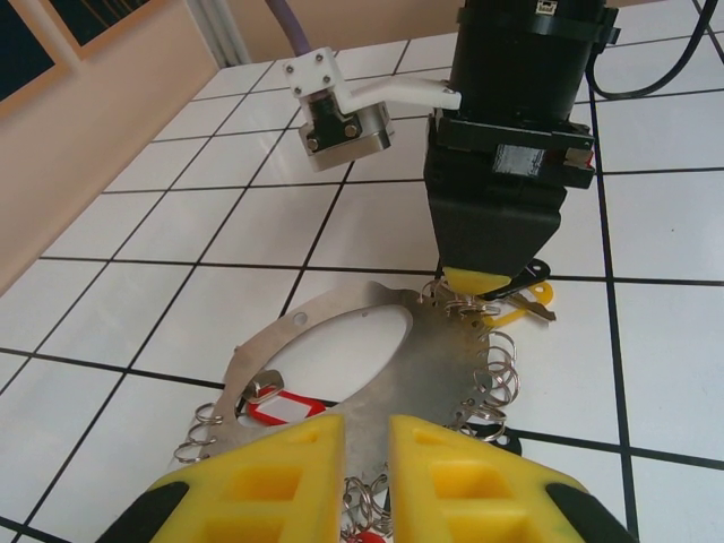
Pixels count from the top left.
- Looking at this photo, what's the depth of the surface at <399, 250>, in millimetres? Leave out the unit.
= 317
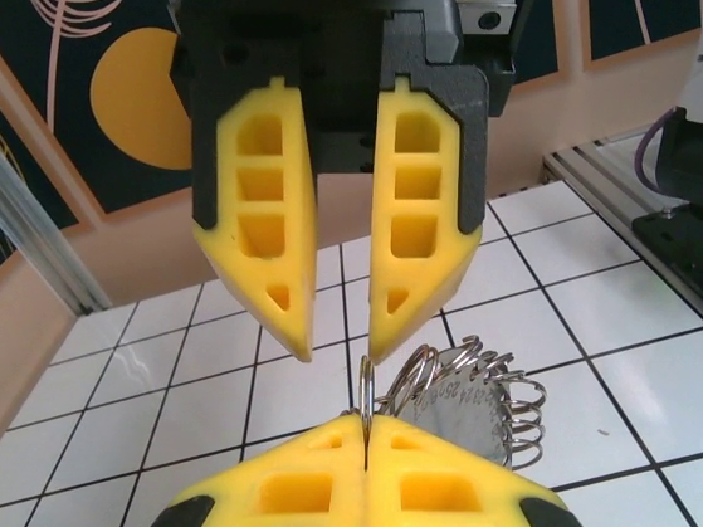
- Looking at this photo, what's the depth of the surface at <501, 328>, in millimetres? Leave out the unit.
= 455
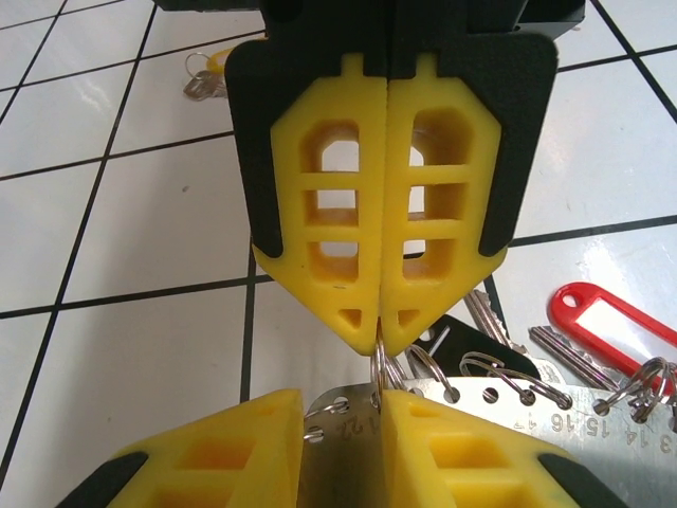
- Looking at this photo, what's the depth of the keys at <203, 72>, in millimetres? Leave out the unit.
= 279
